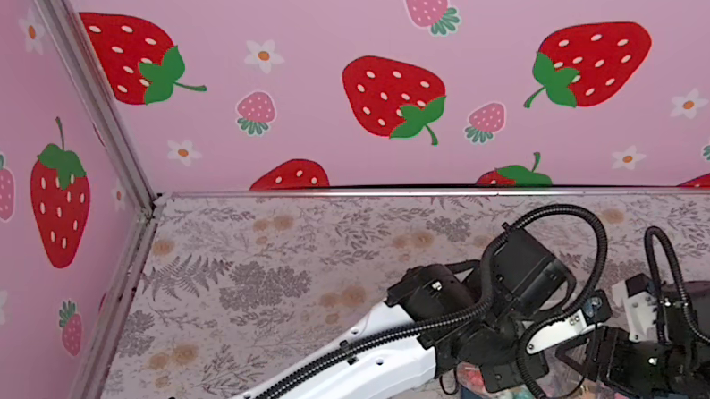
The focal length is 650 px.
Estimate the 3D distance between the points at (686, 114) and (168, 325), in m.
0.957
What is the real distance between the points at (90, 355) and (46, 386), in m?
0.082
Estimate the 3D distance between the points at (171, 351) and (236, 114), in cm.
42.2
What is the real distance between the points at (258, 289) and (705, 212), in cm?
82.9
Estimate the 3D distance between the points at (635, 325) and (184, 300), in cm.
72.3
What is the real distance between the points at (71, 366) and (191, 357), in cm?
19.7
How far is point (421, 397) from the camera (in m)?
0.975
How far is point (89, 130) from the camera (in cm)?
110.5
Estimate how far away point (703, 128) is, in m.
1.180
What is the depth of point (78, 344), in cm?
105.3
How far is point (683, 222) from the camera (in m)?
1.208
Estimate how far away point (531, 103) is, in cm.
113.9
